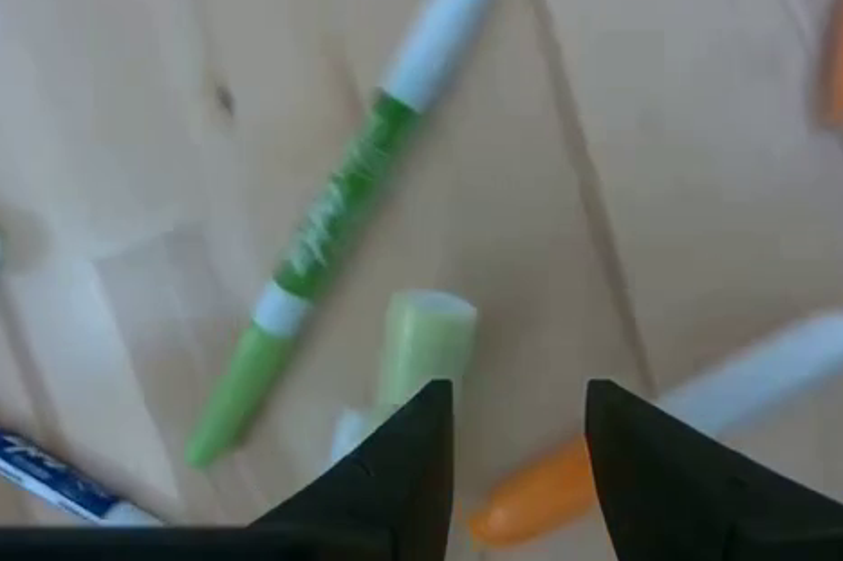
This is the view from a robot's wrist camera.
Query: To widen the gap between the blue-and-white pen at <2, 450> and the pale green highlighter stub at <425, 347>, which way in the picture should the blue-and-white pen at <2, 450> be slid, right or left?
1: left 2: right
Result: 1
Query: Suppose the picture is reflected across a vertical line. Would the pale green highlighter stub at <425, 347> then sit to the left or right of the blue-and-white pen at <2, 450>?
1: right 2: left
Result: 2
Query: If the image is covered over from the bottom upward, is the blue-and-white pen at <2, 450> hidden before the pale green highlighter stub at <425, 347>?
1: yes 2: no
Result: 1
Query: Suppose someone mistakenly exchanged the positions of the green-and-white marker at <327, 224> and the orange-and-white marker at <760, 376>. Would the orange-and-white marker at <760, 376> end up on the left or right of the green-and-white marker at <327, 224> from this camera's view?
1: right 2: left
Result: 2
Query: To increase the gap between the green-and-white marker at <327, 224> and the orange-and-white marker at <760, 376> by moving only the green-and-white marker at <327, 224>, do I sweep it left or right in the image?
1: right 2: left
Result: 2
